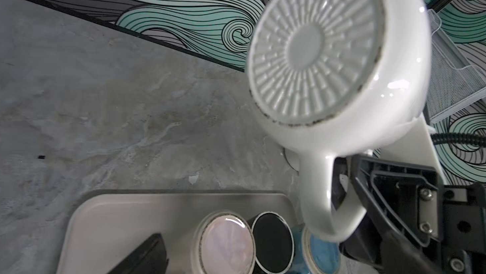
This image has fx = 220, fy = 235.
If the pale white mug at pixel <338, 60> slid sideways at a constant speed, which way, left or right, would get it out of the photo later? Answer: left
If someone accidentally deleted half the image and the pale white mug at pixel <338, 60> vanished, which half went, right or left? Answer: right
